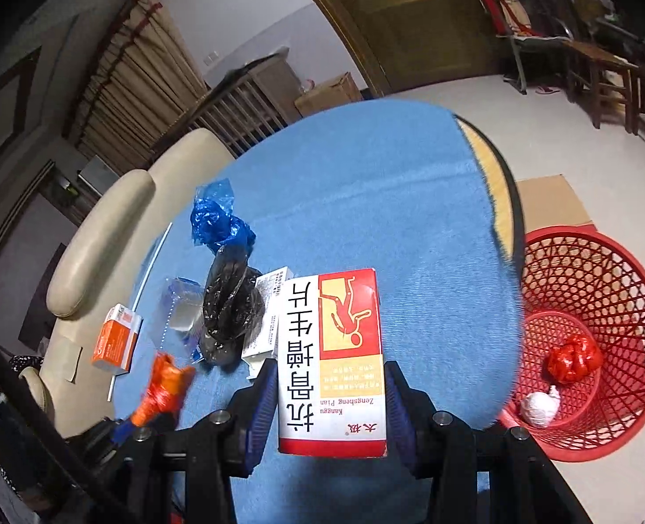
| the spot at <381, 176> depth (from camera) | 335 mm |
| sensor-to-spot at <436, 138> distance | 331 mm |
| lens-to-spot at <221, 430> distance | 63 mm |
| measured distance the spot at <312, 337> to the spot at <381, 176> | 280 mm |
